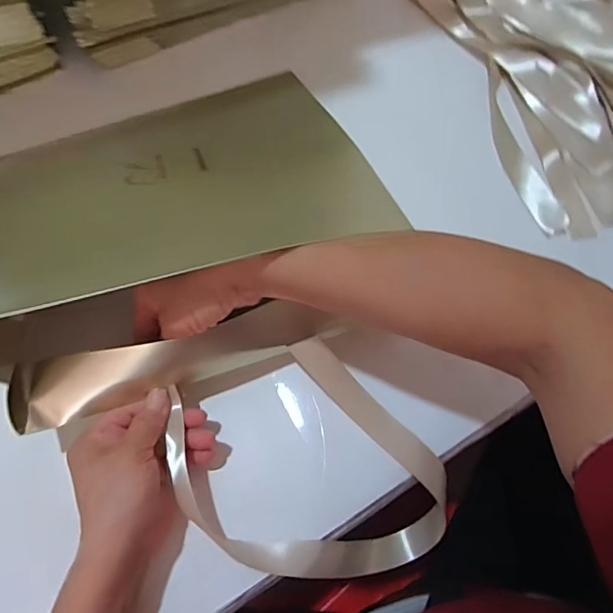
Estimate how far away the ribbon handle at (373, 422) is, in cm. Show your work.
Edges: (167, 466), (444, 466)
Physical span ≈ 21.5 cm
Span in the image = 444 − 167 = 277 px
Focal length ≈ 490 px
Depth = focal length × physical span ÷ span in the image = 490 × 21.5 ÷ 277 = 38.0 cm
